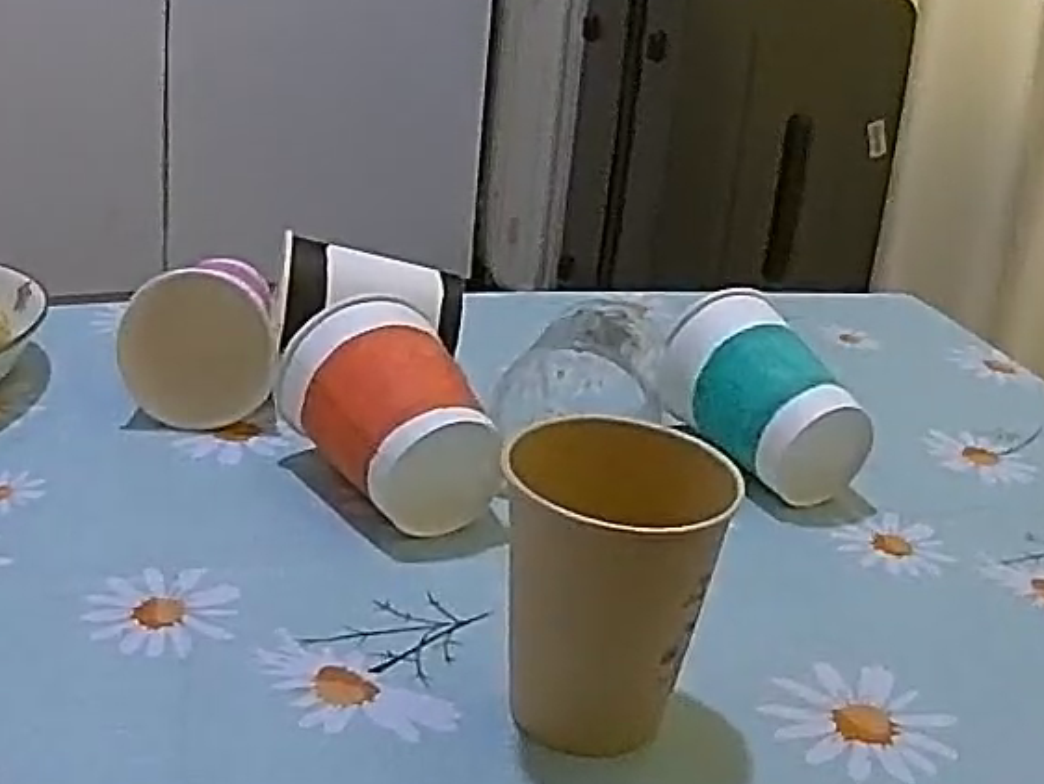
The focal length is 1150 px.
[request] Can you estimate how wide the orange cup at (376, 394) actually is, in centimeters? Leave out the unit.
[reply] 6.4
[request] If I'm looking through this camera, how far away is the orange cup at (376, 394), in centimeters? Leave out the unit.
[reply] 44.9
